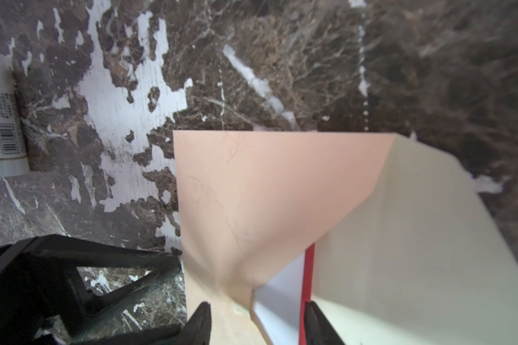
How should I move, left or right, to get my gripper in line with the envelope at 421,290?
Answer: Right.
